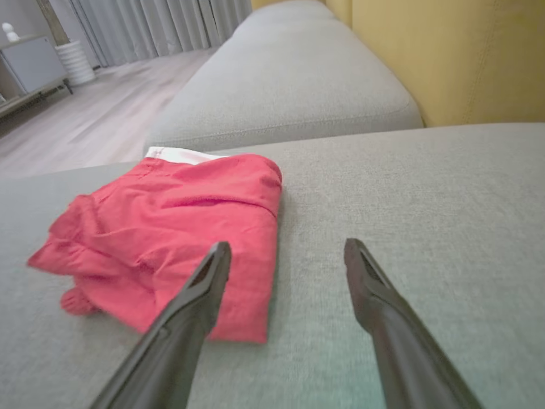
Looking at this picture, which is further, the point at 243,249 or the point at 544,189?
the point at 544,189

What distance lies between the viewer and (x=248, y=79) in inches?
25.89

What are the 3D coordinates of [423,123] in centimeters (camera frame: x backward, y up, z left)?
(-55.1, 15.9, -29.8)

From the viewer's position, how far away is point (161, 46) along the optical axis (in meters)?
3.46

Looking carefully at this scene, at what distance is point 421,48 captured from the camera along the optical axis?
548 millimetres

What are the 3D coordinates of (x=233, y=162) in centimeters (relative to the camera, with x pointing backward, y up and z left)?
(-24.2, 3.5, 3.3)

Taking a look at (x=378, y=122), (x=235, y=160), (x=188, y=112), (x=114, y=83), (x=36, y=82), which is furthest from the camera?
(x=114, y=83)

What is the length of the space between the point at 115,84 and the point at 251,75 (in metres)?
2.58

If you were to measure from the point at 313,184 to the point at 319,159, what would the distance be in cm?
5.3

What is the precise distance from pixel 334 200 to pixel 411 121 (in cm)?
36.2

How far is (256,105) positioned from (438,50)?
0.33m

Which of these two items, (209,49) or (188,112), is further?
(209,49)

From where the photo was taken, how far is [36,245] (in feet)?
0.88

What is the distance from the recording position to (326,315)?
16.4 centimetres

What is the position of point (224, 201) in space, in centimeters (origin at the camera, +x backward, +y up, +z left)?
(-21.2, 0.2, 3.6)

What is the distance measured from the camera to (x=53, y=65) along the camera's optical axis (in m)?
2.50

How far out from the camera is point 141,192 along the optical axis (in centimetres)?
23.4

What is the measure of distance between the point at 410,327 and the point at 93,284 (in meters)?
0.18

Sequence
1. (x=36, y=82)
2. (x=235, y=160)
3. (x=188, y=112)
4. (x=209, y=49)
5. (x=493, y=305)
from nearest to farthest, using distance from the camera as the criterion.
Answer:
(x=493, y=305) → (x=235, y=160) → (x=188, y=112) → (x=36, y=82) → (x=209, y=49)

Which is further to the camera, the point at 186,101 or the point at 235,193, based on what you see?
the point at 186,101

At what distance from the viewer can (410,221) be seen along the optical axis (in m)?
0.21

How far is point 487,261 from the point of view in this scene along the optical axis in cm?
17.7

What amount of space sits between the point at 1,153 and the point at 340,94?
7.184ft
